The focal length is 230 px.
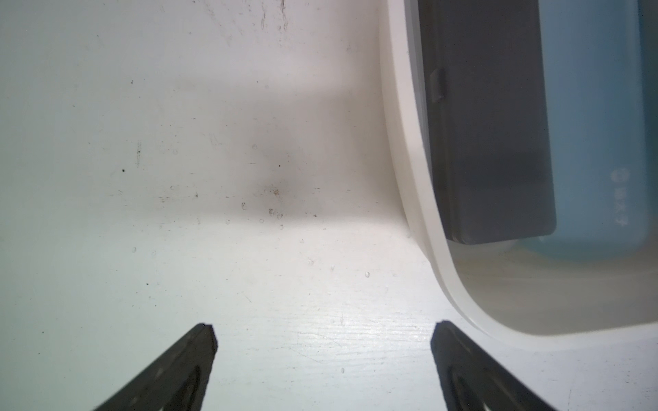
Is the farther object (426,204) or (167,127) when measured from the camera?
(167,127)

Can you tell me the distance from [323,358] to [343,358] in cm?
1.7

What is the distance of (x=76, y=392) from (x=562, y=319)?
0.336 m

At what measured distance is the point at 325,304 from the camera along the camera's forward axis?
18.8cm

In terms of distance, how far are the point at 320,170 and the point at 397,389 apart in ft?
0.602

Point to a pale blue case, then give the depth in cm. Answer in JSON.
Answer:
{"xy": [598, 124], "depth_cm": 16.5}

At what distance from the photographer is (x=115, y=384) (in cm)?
17.7

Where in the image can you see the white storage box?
(409, 177)

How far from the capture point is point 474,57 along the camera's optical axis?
0.149 m

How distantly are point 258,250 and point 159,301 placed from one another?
0.084 m

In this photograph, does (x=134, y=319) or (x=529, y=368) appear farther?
(x=529, y=368)

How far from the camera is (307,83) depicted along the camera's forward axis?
7.33 inches

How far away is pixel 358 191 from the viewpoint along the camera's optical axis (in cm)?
19.0

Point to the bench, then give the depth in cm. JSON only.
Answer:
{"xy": [178, 142], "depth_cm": 17.9}

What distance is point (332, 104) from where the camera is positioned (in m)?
0.188

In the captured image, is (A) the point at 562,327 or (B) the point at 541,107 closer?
(A) the point at 562,327

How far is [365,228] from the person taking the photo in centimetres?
19.0

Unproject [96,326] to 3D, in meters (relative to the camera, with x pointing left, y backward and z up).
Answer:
(0.175, -0.175, -0.088)

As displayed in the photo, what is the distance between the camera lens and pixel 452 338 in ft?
0.269

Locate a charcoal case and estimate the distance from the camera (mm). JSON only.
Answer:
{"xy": [491, 142], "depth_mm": 150}

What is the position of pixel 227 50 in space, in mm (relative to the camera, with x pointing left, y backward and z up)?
(78, -182, 113)
